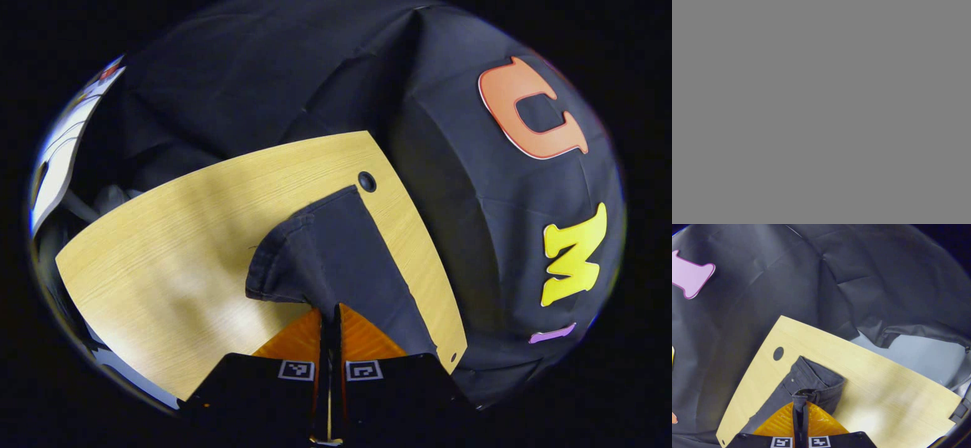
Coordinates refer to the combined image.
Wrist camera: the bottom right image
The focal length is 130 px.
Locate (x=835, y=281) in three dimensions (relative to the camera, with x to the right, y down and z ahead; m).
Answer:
(0.099, -0.376, 0.699)

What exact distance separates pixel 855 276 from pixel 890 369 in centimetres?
62.6

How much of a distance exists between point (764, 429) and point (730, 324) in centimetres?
50.5

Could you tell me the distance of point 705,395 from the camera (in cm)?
35.9

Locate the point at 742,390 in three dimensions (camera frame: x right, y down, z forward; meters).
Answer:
(-0.360, 0.288, 0.454)

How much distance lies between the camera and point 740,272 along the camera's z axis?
14.73 inches

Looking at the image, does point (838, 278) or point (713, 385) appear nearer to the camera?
point (713, 385)

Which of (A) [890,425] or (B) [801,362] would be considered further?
(B) [801,362]

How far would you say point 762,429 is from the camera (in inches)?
2.36

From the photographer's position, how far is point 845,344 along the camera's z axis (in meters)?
0.305

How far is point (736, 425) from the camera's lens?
35.3 cm

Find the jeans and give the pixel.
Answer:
[809,383]

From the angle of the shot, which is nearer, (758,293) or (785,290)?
(758,293)

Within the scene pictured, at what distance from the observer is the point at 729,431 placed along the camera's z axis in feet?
1.152

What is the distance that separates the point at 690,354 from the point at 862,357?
61.4 cm

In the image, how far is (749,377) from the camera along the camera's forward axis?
0.471m

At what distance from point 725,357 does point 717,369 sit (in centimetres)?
8.4

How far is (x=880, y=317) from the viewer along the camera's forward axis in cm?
89.5
